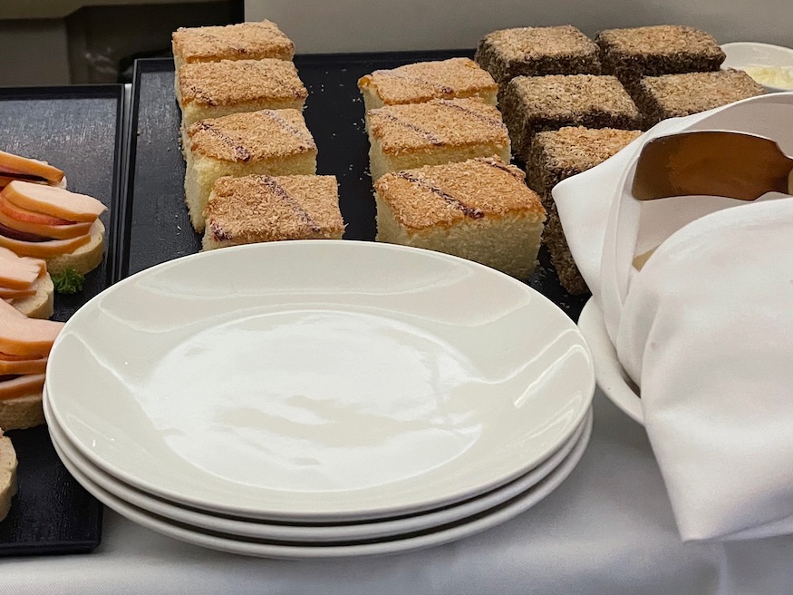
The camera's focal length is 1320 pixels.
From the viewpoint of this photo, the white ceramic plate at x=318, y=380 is 48 cm away.
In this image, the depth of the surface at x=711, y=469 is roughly 41 cm.
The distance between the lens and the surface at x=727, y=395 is 41 cm.
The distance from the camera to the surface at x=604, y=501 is 46 cm.
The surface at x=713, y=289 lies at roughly 42 cm from the camera.
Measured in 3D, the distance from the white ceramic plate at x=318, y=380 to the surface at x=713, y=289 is 14 cm.
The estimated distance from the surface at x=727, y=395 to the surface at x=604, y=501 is 7 cm.
